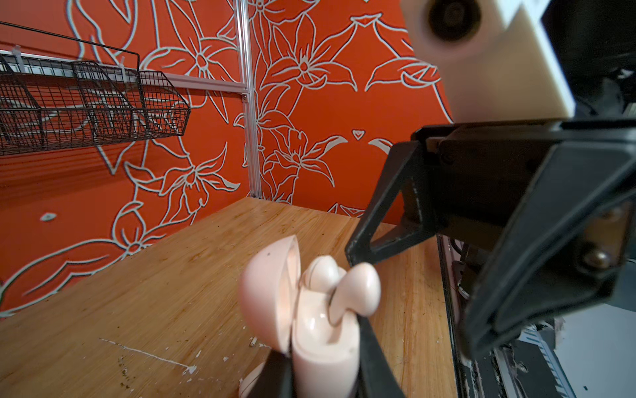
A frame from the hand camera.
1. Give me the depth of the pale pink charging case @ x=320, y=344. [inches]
around 2.7 in
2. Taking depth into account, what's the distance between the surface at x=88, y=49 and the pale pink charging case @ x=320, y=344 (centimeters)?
around 67.1 cm
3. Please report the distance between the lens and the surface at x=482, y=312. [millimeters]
around 73 mm
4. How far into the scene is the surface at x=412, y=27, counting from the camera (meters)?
around 0.107 m
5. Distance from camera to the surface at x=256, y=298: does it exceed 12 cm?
no
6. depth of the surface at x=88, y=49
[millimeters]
around 442 mm
